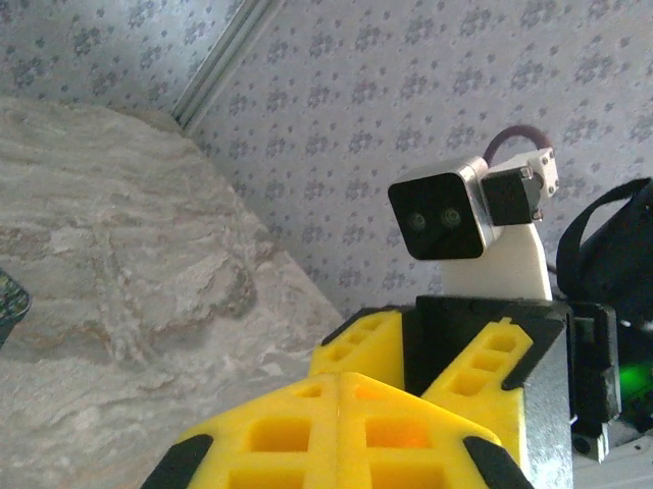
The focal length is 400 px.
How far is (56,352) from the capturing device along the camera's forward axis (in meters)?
0.371

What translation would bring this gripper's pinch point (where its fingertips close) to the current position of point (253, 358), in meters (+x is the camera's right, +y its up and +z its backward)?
(-0.096, -0.117, -0.441)

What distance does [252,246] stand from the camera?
67.9 cm

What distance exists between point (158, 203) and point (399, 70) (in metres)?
0.431

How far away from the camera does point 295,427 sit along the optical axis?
7.2cm

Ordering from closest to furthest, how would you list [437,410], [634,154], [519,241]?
[437,410] < [519,241] < [634,154]

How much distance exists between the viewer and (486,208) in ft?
0.495

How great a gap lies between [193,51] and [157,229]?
0.358 meters

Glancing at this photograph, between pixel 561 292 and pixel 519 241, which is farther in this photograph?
pixel 561 292

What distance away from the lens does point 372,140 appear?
2.252 ft

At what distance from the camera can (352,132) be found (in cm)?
69.7

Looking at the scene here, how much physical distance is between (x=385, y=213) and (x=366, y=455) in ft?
2.150

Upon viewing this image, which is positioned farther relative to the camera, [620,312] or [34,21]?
[34,21]

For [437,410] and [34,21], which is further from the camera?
[34,21]

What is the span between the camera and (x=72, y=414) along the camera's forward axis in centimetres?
34.8

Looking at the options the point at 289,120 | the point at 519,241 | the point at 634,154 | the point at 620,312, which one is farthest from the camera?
the point at 289,120

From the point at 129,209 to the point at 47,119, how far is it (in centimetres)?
16.3

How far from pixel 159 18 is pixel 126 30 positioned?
0.056 m

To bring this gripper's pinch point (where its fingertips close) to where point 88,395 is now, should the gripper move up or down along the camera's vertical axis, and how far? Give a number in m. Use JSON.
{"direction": "down", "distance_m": 0.105}

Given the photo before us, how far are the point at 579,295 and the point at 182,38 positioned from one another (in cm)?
70.0

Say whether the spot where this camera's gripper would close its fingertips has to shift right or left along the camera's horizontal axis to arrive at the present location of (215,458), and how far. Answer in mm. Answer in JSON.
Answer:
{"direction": "left", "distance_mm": 18}

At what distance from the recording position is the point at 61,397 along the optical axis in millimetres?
350

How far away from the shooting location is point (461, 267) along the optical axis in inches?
6.55

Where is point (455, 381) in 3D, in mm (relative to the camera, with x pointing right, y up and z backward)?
(34, -36, -103)

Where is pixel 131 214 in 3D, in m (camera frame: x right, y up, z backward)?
(-0.258, 0.040, -0.532)

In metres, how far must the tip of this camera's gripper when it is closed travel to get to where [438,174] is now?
0.091

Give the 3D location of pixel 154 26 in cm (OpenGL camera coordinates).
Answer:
(-25.9, 33.2, -60.5)
